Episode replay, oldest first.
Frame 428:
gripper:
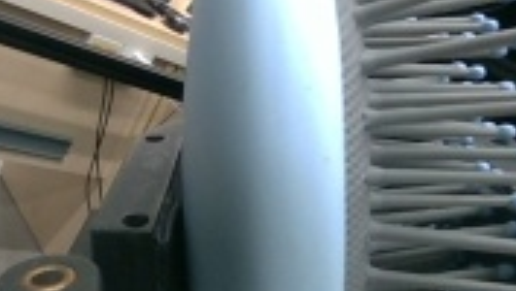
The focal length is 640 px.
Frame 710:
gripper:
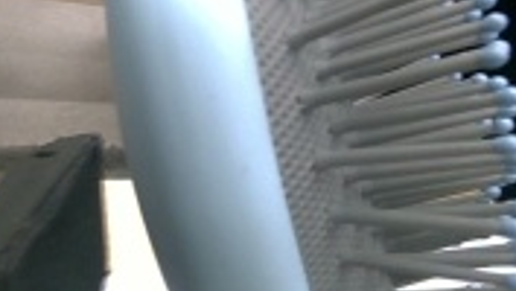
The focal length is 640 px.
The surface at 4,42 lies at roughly 1.739m from the camera.
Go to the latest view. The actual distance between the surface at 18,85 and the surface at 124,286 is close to 1.433m.
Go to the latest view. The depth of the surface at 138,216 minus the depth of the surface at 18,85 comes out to -1.237m.
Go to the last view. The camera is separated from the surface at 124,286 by 0.286m.
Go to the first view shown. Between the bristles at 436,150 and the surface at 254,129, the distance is 0.029m.
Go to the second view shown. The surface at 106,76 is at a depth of 1.783m.
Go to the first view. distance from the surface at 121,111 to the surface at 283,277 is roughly 1.478m
